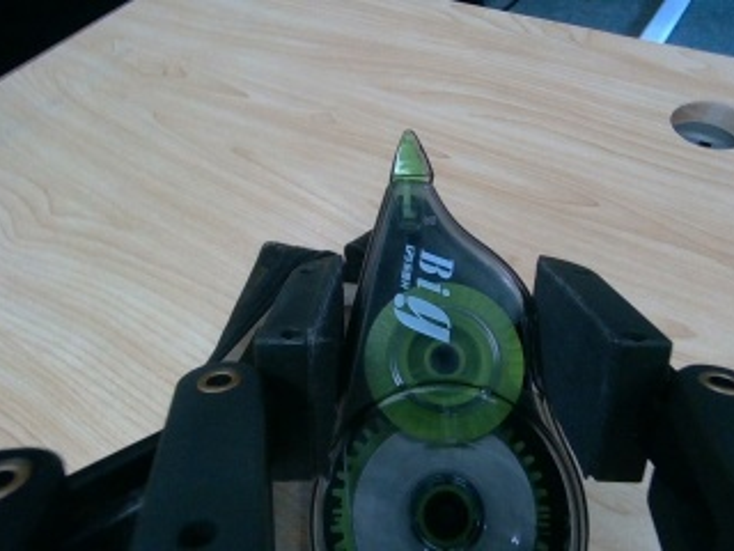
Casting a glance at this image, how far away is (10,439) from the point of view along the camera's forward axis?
0.818 feet

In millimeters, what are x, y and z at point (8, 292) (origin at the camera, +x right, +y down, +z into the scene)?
(-215, 10, 308)

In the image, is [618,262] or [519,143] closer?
[618,262]

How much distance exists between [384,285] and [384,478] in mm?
32

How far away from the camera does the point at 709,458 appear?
53mm

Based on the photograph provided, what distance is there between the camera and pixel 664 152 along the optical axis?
0.306 meters

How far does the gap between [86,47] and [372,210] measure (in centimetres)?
36.7

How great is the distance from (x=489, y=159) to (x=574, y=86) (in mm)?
101

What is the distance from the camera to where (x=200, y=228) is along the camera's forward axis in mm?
319

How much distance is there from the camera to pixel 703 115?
33.3 cm

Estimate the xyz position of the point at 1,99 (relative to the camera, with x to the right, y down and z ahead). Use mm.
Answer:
(-316, -152, 444)

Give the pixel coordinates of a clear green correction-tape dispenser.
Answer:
(443, 345)

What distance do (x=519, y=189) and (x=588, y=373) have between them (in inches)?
9.75

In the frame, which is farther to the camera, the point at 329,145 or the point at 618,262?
the point at 329,145

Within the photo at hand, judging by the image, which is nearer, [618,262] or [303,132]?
[618,262]

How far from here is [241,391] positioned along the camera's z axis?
0.065m

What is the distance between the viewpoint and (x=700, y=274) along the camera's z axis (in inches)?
9.92

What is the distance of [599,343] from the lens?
0.069 meters
